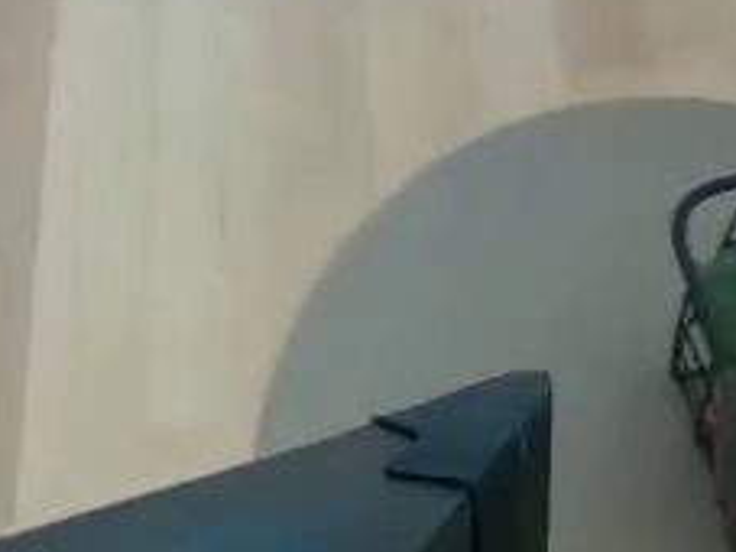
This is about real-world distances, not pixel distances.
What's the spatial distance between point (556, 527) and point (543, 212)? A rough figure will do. approximately 14 cm
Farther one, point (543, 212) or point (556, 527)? point (543, 212)
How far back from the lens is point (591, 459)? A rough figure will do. approximately 42 cm
